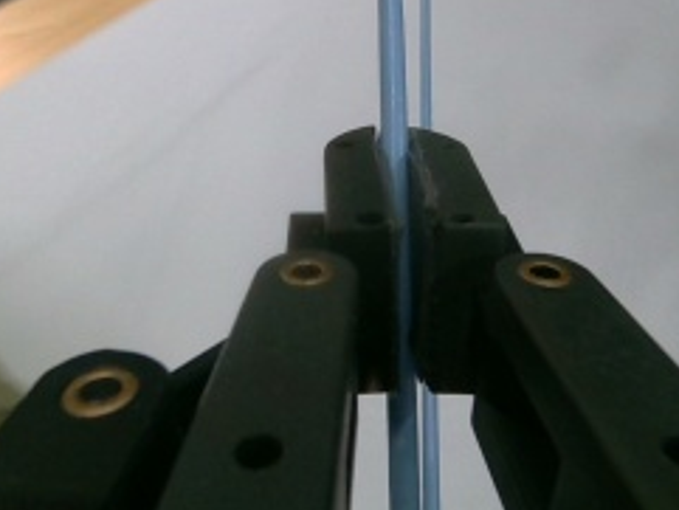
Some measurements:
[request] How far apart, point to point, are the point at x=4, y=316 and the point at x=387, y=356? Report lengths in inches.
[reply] approximately 11.7in
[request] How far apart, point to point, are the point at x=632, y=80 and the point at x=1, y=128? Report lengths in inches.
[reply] approximately 17.7in
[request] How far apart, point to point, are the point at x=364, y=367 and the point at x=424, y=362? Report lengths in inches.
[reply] approximately 0.4in
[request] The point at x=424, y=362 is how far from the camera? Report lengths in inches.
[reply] approximately 3.7in
